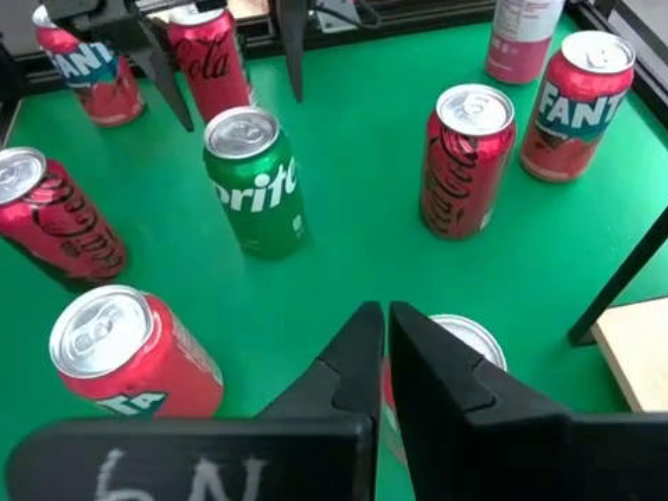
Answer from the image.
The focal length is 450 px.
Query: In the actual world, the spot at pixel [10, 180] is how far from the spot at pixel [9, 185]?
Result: approx. 5 millimeters
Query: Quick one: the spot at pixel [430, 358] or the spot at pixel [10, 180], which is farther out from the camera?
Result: the spot at pixel [10, 180]
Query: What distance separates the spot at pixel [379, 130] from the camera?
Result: approx. 490 millimeters
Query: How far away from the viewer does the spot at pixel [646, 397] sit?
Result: approx. 271 millimeters
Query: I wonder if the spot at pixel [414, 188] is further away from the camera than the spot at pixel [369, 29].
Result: no
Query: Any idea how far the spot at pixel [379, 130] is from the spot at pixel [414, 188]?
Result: approx. 92 millimeters
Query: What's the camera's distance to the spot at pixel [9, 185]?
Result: approx. 321 millimeters
